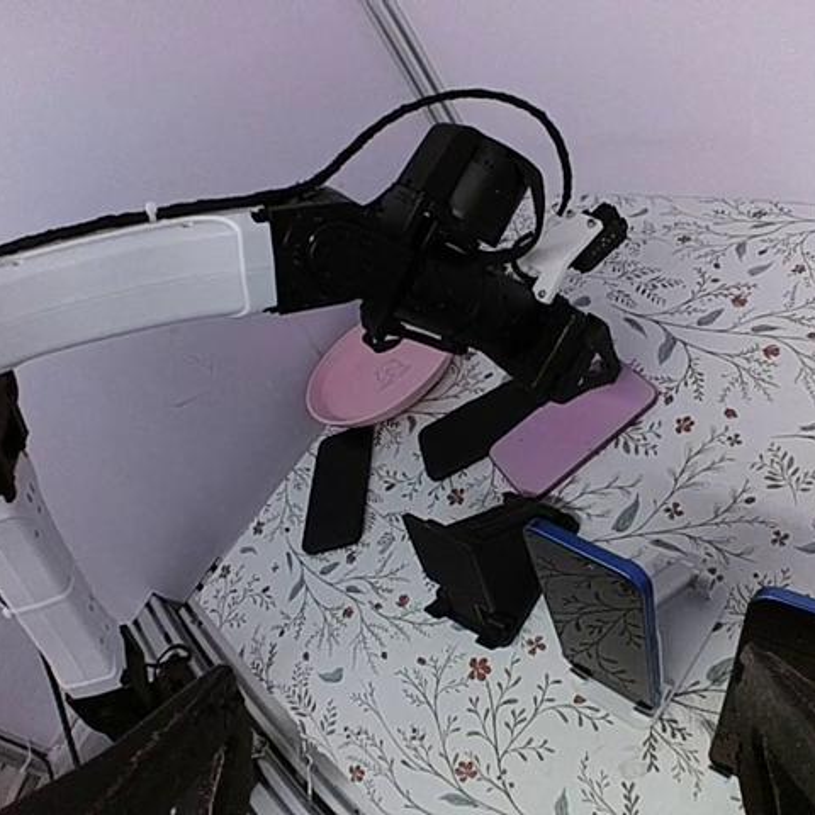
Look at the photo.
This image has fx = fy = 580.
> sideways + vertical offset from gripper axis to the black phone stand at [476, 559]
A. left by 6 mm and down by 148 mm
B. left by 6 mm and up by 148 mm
A.
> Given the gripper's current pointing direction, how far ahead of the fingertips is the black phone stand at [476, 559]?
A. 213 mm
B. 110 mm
A.
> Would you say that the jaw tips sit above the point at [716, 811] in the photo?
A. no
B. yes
B.
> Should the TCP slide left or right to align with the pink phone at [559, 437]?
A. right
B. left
A.
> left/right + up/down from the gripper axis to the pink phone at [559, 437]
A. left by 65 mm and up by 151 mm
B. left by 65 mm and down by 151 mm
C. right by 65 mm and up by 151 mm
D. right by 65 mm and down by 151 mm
D.
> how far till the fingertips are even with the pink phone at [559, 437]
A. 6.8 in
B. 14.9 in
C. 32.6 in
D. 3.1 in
B.
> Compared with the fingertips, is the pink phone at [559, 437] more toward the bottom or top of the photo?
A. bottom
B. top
B.
